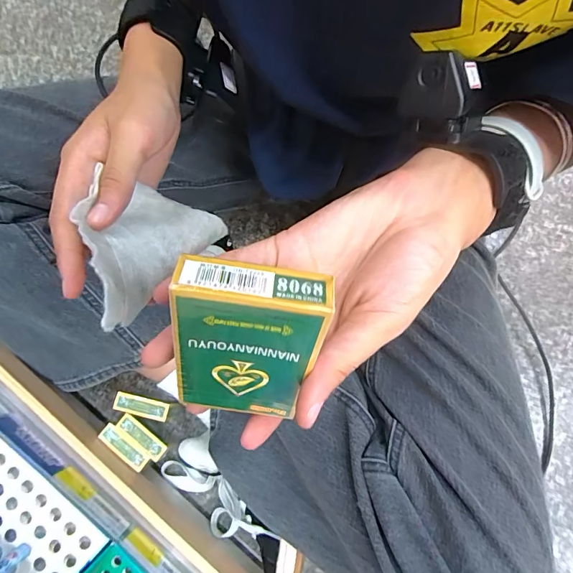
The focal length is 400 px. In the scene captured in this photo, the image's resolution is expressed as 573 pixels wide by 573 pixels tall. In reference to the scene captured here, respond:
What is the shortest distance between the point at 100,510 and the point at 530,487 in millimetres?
350

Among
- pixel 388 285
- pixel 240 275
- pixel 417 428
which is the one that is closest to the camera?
pixel 240 275

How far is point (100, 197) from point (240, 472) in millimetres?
296

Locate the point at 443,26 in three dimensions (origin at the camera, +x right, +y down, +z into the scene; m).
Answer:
(0.079, -0.131, 0.203)

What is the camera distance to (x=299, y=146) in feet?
1.200

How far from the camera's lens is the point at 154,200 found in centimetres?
26.4

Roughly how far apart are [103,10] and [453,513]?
80.0 cm

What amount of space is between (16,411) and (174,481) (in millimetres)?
197

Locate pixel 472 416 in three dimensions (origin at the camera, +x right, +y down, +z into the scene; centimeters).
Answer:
(14.5, 10.1, 31.3)

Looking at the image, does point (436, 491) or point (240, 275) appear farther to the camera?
point (436, 491)

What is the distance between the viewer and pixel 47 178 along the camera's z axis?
1.247 ft

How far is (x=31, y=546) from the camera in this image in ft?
1.106

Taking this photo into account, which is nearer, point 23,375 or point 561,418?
point 23,375

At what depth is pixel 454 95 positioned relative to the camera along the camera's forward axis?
7.69 inches

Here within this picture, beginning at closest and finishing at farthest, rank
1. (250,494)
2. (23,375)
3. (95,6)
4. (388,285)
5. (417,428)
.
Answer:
(388,285), (417,428), (250,494), (23,375), (95,6)

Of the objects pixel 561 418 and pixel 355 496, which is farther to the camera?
pixel 561 418

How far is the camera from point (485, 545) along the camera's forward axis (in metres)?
0.271

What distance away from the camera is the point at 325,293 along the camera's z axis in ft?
0.489

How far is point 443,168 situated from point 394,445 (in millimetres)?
213

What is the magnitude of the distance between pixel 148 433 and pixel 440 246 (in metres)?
0.371

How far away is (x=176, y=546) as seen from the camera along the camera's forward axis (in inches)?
14.99

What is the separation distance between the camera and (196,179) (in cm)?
44.2

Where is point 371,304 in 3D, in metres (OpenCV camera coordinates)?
(0.037, 0.008, 0.174)
